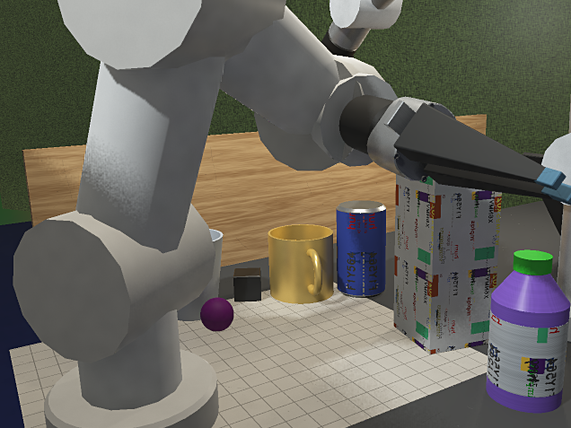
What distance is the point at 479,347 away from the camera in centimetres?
59.0

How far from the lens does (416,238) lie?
1.897ft

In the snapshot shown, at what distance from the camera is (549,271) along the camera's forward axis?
464 mm

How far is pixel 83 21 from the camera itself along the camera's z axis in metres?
0.33

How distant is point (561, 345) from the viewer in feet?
1.52

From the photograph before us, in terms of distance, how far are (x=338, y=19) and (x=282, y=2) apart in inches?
19.05

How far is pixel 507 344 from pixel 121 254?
32.7 cm

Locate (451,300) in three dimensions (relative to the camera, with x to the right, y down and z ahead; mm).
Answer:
(170, 89, 569)

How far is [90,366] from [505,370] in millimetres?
346

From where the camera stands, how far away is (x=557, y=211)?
854 mm

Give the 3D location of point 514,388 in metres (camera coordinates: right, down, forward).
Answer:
(0.196, 0.149, 0.473)

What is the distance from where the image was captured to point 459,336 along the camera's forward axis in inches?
22.92

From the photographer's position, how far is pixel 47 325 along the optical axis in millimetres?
405

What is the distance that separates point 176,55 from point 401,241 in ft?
1.20
